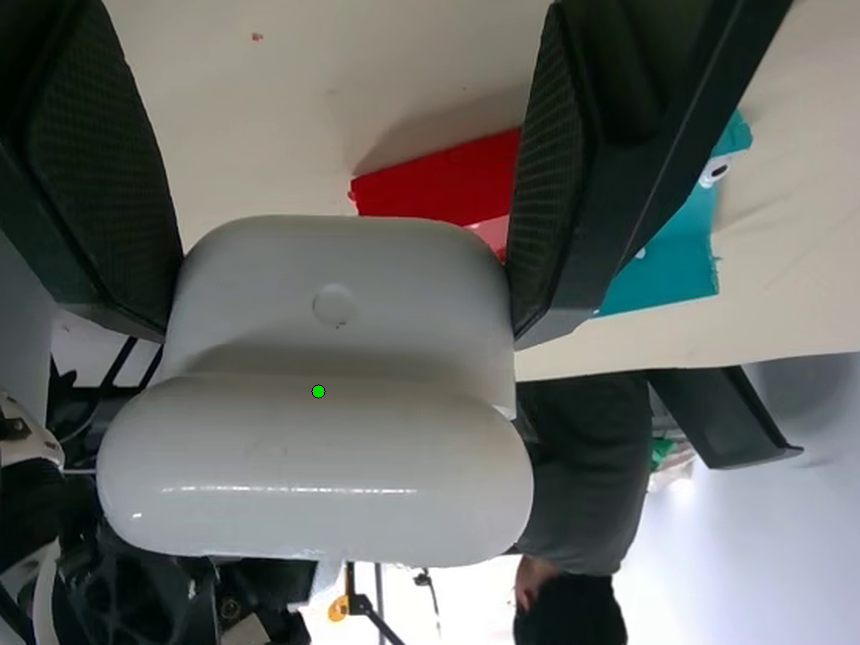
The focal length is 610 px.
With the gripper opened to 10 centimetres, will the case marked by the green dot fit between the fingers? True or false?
true
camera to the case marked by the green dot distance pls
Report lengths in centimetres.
Roughly 7.7 centimetres.
